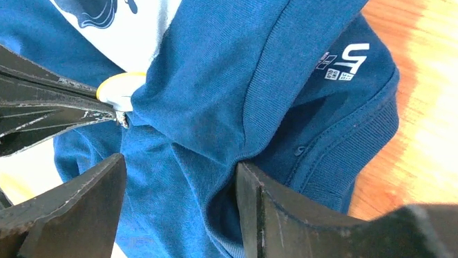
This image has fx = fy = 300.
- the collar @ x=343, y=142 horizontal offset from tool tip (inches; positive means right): 2.9
